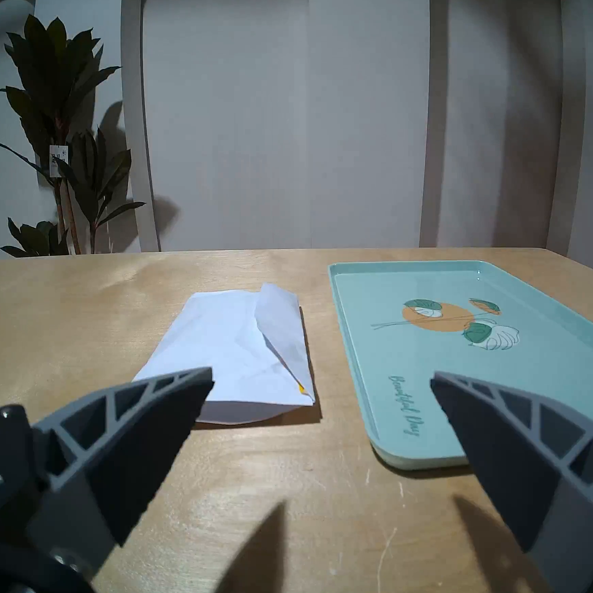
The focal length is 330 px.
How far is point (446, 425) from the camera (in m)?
0.196
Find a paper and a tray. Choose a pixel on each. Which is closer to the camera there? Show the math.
Paper: pixel (225, 331), depth ≈ 25.1 cm
Tray: pixel (412, 319), depth ≈ 33.0 cm
Compare the depths: 25.1 < 33.0
Closer to the camera: paper
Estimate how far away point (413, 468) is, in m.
0.165
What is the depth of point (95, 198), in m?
1.234
